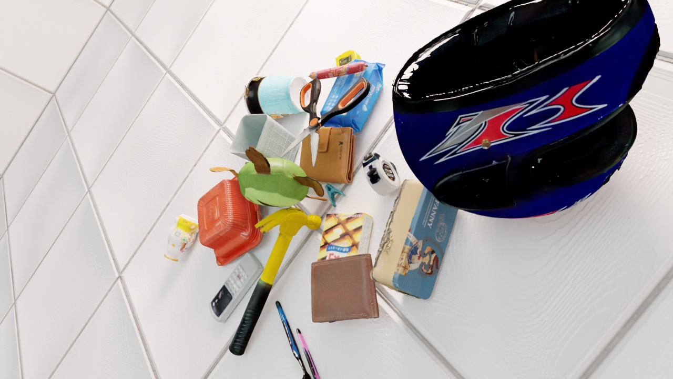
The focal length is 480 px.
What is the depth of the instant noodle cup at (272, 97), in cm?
107.5
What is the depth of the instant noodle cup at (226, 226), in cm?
104.2
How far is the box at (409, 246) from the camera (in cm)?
72.5
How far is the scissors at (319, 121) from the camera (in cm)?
91.7
